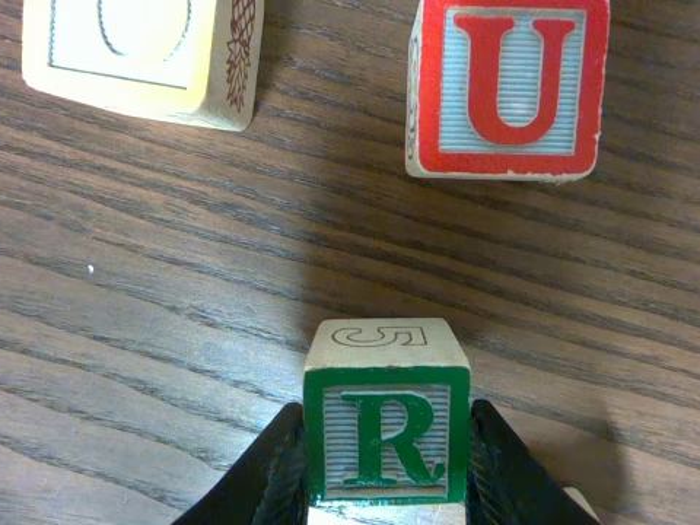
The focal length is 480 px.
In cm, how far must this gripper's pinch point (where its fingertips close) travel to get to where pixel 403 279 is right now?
3.5

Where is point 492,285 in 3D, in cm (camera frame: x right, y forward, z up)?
(3.4, 11.0, -0.5)

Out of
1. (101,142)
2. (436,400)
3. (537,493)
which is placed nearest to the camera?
(537,493)

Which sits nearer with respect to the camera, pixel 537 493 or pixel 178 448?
pixel 537 493

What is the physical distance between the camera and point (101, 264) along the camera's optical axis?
4.47 inches

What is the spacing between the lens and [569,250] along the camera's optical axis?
0.108 meters

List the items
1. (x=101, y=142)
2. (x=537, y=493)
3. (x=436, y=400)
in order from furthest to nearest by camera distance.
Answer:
(x=101, y=142) > (x=436, y=400) > (x=537, y=493)

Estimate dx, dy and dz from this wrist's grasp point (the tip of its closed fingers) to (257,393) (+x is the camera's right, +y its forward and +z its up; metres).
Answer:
(-0.027, 0.022, 0.002)

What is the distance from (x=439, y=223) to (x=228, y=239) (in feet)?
0.161

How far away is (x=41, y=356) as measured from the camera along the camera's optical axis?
0.118m

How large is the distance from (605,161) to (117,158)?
0.111 m

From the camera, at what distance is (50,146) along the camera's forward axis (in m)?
0.110

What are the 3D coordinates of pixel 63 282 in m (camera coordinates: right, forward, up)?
(-0.067, 0.115, -0.005)

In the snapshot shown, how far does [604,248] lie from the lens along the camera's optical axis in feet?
0.353

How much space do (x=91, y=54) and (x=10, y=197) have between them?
5.4 centimetres

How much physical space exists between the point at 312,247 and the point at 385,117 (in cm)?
3.4

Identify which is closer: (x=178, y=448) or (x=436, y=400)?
(x=436, y=400)

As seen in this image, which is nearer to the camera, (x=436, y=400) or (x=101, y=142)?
(x=436, y=400)

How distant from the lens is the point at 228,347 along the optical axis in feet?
0.379

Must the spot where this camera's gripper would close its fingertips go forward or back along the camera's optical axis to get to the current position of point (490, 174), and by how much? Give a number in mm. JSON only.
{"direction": "back", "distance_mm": 18}

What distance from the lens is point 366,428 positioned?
8.3 centimetres

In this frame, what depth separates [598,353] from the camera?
0.366ft

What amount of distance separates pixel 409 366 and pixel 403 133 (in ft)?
0.174

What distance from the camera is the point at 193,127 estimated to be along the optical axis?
0.353 ft

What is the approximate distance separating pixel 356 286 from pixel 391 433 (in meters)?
0.038

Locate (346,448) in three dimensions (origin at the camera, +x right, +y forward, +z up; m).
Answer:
(-0.001, 0.083, -0.033)

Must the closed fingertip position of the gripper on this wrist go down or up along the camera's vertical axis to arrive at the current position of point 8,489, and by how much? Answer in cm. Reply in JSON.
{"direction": "down", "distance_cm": 2.4}
